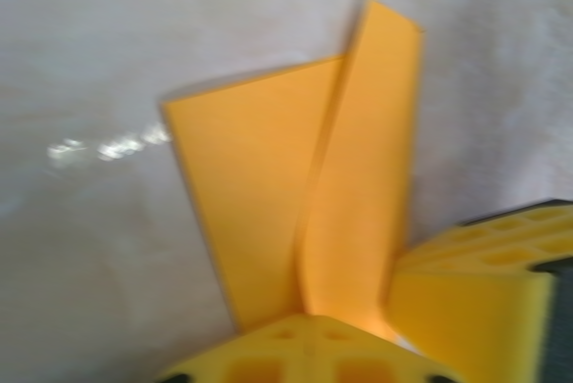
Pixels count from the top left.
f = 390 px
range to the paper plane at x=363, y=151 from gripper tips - 48 millimetres
